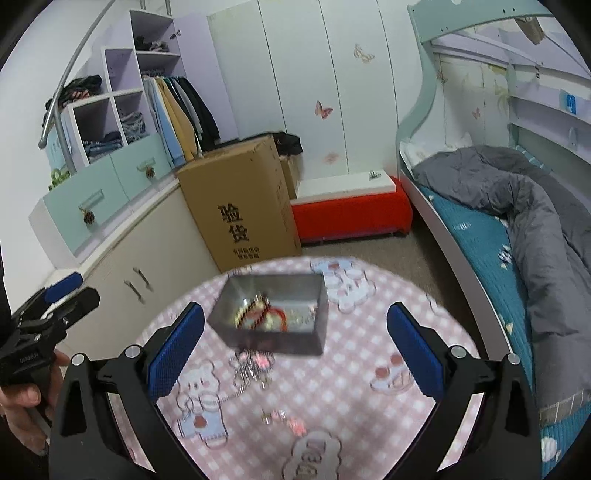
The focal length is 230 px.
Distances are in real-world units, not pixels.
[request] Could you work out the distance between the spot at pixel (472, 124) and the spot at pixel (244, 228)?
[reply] Straight line: 180 cm.
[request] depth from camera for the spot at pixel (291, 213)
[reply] 133 cm from the camera.
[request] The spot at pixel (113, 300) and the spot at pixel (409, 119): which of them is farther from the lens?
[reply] Probably the spot at pixel (409, 119).
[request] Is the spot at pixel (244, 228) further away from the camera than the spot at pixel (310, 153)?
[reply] no
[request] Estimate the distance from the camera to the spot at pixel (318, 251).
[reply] It's about 156 cm away.
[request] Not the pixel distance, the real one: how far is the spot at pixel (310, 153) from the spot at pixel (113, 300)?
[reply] Roughly 147 cm in a straight line.
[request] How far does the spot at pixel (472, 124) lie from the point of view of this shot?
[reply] Somewhere near 117 cm.
